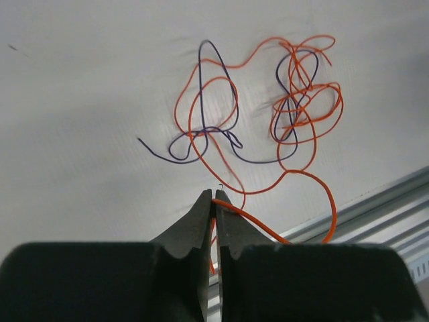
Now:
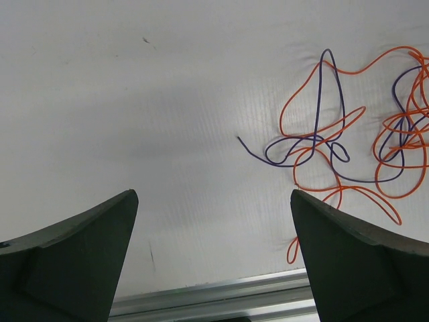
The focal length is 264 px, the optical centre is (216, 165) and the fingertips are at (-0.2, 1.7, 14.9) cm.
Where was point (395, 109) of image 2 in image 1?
[281, 92]
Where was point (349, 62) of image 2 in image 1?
[233, 56]
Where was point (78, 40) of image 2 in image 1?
out of view
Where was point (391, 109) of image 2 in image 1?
[278, 93]
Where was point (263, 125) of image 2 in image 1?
[163, 124]
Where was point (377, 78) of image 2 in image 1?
[259, 68]
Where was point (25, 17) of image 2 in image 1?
out of view
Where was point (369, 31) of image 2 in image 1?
[244, 27]
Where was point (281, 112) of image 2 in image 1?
[175, 109]
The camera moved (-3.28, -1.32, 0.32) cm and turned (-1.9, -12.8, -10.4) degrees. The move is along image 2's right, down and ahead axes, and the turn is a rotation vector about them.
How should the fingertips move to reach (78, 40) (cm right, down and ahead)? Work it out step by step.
In image 1: out of view, so can't triangulate
Depth by eye ≈ 25.8 cm
Right of the camera ≈ -13.7 cm
Down from the camera ≈ -12.3 cm
Offset = (right, down, depth) − fingertips = (-13.7, -12.3, 25.8) − (-0.2, 1.7, 14.9) = (-13.5, -14.0, 10.9) cm
Between the fingers? no
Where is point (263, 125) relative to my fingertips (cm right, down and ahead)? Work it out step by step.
In image 1: (163, 124)
Lens distortion: small
With the camera's turn undone = (163, 124) rotated by (1.9, 12.8, 10.4) degrees = (231, 112)
Shift in x = 231 − 263 = -32 px
Pixels from centre = 231 − 216 = 15 px
Depth = (focal length × move right − pixels from centre × move ahead) / shift = (264 × (-3.28) − 15 × 0.32) / (-32) = (-865.92 − 4.8) / (-32) = -870.72 / (-32) = 27.2 cm
Right of the camera = (x − centre x) × depth / focal length = (263 − 216) × 27.2 / 264 = 4.8 cm
Down from the camera = (y − centre y) × depth / focal length = (125 − 165) × 27.2 / 264 = -4.1 cm
Offset = (right, down, depth) − fingertips = (4.8, -4.1, 27.2) − (-0.2, 1.7, 14.9) = (5.0, -5.8, 12.3) cm
Between the fingers? no
